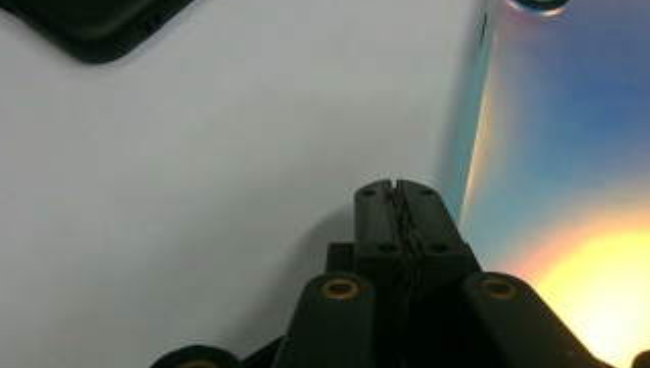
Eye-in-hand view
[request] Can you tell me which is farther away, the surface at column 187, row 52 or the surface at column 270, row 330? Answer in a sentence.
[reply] Of the pair the surface at column 187, row 52 and the surface at column 270, row 330, the one farther out is the surface at column 187, row 52.
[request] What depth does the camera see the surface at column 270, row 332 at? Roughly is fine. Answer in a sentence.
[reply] The range from the camera to the surface at column 270, row 332 is 10 cm.
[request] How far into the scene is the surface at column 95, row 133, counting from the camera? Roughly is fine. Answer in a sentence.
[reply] The distance from the camera to the surface at column 95, row 133 is 13 cm.
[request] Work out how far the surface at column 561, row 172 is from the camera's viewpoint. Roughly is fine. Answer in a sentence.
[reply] Relative to the camera, the surface at column 561, row 172 sits at a depth of 12 cm.
